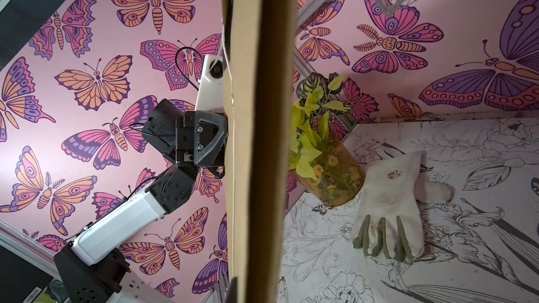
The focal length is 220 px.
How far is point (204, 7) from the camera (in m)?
0.724
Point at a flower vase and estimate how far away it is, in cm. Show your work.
Pixel: (338, 184)
Opposite edges: (313, 193), (351, 155)
Size in the image = sqrt((351 - 313)^2 + (193 - 155)^2) = 54 px
Real size ≈ 13.8 cm
Distance from the camera = focal length * real size / size in the image = 220 * 13.8 / 54 = 56.2 cm
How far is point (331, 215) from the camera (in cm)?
60.8
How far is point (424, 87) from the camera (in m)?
0.539
